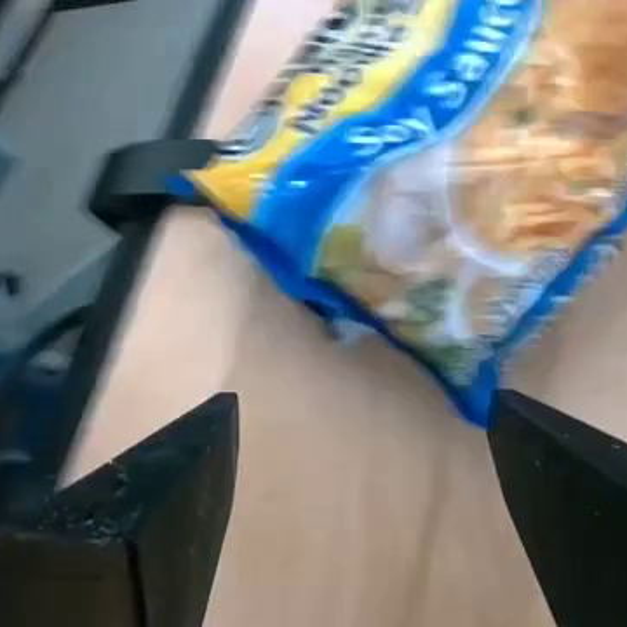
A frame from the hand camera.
Project the fingertip-to-blue-yellow Maruchan packet vector onto the approach axis: how long is it?
A. 1.5 inches B. 0.3 inches C. 0.7 inches
Answer:
A. 1.5 inches
Check the wrist cam and decide if the hand goes up or down to aim at the blue-yellow Maruchan packet.
A. up B. down
Answer:
A. up
what sideways move puts the gripper in line with the blue-yellow Maruchan packet?
Answer:
0.8 inches right
